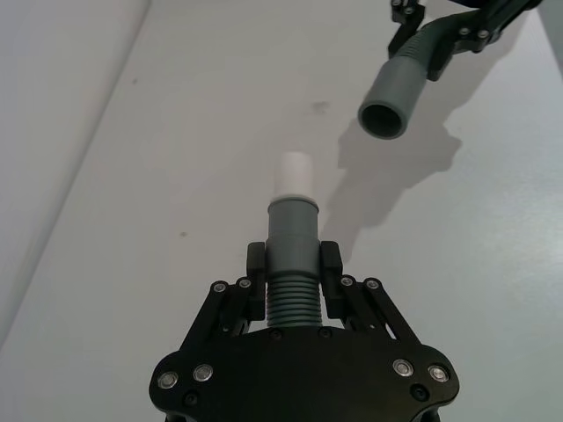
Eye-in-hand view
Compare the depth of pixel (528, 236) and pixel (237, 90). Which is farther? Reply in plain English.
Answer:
Of pixel (528, 236) and pixel (237, 90), the camera is farther from pixel (237, 90).
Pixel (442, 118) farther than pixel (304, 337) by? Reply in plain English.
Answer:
Depth-wise, pixel (442, 118) exceeds pixel (304, 337) by 21.8 centimeters.
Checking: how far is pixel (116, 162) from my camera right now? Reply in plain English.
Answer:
Pixel (116, 162) has a depth from the camera of 36.1 centimeters.
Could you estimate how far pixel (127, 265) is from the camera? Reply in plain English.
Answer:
By my estimate, pixel (127, 265) is 28.1 centimeters from the camera.
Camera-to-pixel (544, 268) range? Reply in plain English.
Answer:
The range from the camera to pixel (544, 268) is 22.8 centimeters.
